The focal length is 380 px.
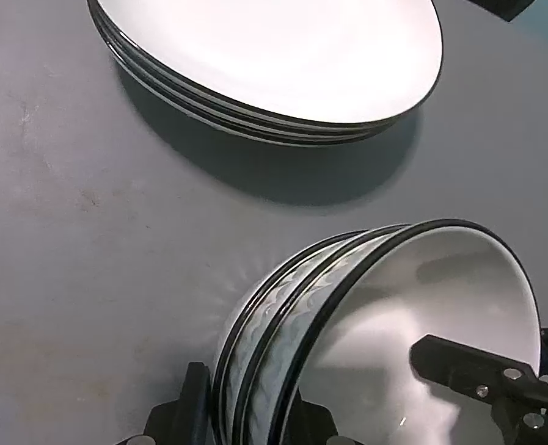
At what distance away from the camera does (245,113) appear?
5.01 inches

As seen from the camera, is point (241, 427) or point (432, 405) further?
point (432, 405)

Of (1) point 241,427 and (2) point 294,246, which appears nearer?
(1) point 241,427

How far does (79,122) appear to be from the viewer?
148mm

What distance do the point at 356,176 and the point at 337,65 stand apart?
6.0 cm

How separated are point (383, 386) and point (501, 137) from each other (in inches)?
8.95

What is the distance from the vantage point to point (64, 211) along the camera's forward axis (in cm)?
14.1

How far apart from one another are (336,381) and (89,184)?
138 millimetres

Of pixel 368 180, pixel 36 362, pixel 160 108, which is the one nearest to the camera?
pixel 36 362

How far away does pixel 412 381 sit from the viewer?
5.99 inches

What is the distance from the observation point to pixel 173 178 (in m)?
0.161

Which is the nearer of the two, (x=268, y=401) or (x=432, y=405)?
(x=268, y=401)

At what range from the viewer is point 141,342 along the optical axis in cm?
14.6

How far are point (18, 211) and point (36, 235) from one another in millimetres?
14

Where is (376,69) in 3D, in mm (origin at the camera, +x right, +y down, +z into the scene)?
(53, -79, 176)

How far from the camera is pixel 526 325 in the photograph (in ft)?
0.421

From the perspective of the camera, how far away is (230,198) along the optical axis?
0.556 feet

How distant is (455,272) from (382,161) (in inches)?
3.36

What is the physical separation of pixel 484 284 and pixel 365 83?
107 millimetres

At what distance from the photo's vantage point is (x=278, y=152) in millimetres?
181

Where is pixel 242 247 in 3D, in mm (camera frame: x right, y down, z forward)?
(-14, 11, 168)

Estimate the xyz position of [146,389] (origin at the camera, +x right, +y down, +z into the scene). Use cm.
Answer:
(-5.5, 7.2, 14.4)

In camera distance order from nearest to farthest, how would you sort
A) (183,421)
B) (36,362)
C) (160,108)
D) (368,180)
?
(183,421) → (36,362) → (160,108) → (368,180)
